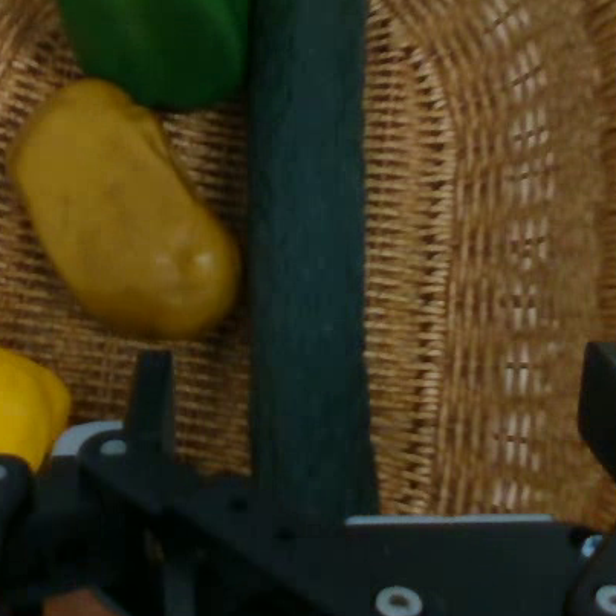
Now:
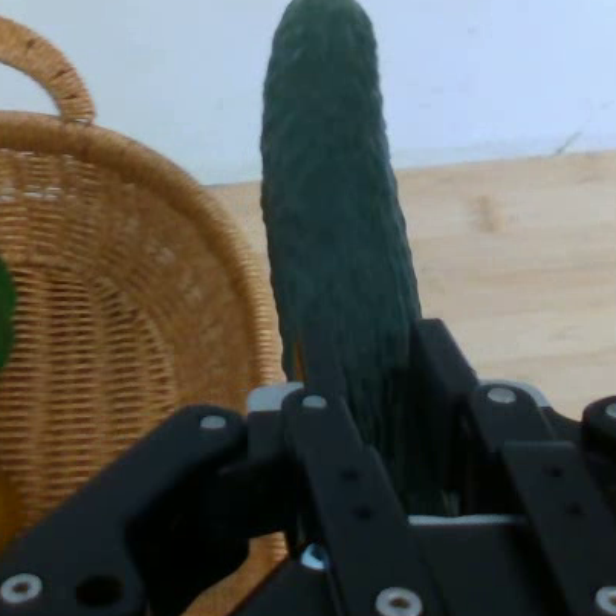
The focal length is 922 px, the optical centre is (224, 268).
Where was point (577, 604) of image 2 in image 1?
on the gripper
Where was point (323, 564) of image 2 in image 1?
on the gripper
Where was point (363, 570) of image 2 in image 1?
on the gripper
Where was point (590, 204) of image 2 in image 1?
out of view
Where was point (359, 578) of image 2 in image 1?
on the gripper
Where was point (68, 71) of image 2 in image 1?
out of view
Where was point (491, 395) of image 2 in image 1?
out of view
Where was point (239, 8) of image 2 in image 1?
out of view
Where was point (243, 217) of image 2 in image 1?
out of view
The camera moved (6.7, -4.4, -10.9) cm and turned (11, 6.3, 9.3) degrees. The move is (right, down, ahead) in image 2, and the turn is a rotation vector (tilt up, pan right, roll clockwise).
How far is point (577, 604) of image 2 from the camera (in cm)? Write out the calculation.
Same point in image 1: it moves with the camera, so can't triangulate
Depth ≈ 9.3 cm
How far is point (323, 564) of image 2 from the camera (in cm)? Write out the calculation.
Same point in image 1: it moves with the camera, so can't triangulate
Depth ≈ 11.0 cm
